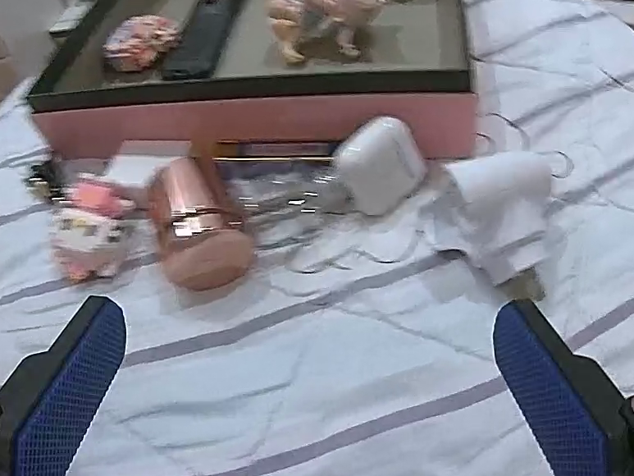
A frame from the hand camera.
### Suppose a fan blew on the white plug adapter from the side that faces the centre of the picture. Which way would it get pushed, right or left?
right

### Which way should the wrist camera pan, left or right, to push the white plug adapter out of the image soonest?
left

